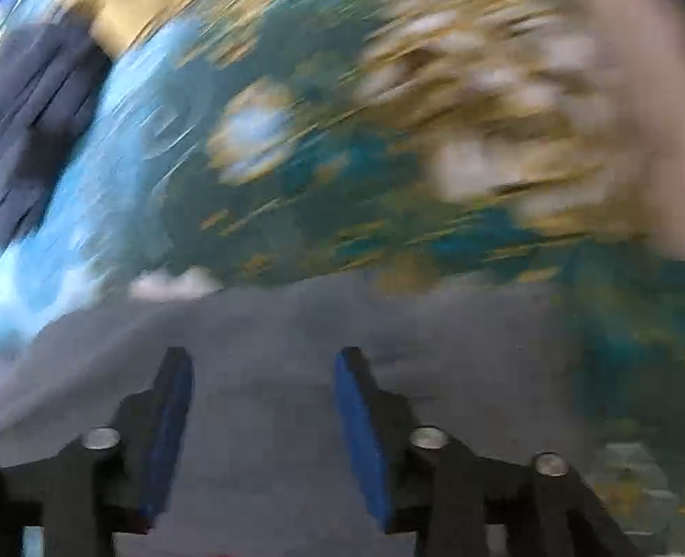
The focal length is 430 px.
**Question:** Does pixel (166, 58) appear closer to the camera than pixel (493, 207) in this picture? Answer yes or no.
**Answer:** no

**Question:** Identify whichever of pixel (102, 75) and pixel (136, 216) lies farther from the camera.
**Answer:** pixel (102, 75)

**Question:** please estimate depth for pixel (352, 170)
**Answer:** 24.5 cm

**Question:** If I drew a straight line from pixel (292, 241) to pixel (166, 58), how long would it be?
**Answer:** 23.7 cm

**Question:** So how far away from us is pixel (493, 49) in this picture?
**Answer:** 22.8 cm

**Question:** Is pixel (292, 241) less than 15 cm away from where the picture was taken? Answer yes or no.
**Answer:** no

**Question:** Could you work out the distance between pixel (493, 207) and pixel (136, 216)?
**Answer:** 25.7 cm

